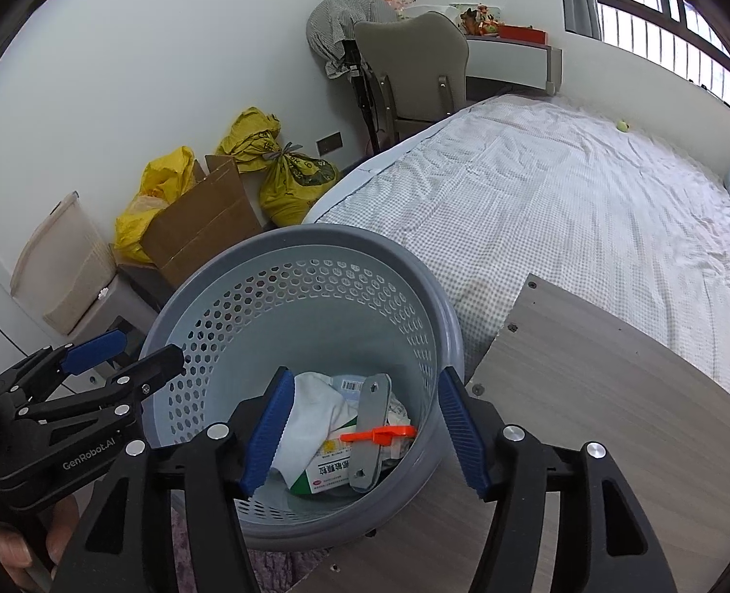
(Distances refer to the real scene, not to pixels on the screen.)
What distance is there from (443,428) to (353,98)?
1708 mm

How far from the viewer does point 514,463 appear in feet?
0.202

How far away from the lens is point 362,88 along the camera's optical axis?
1133 millimetres

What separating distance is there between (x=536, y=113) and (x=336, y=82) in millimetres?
1016

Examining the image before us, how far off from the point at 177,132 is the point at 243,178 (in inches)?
14.69

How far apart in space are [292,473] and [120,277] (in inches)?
32.48

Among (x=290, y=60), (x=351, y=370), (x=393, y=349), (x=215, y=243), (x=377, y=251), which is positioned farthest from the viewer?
(x=290, y=60)

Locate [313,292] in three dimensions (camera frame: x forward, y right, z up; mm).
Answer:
(326, -57, 4)

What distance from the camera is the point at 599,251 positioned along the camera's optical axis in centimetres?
34.4

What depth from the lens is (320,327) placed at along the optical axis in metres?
0.356

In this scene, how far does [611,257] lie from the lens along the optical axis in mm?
333

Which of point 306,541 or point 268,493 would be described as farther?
point 268,493

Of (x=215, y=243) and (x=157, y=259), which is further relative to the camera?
(x=215, y=243)

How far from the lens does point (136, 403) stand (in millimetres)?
97

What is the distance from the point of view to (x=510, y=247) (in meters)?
0.379

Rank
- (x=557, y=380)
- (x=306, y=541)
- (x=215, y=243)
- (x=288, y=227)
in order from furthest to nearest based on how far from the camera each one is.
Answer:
(x=215, y=243), (x=288, y=227), (x=557, y=380), (x=306, y=541)

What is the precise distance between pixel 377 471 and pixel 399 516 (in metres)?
0.159

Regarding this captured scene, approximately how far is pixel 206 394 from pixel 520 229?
473 millimetres

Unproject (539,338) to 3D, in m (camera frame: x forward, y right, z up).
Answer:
(0.191, 0.130, -0.030)

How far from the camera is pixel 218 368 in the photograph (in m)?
0.297

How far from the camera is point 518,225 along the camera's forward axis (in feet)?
1.326

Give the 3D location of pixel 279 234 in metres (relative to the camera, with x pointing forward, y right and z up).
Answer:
(0.272, -0.082, 0.060)

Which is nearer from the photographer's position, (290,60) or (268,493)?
(268,493)
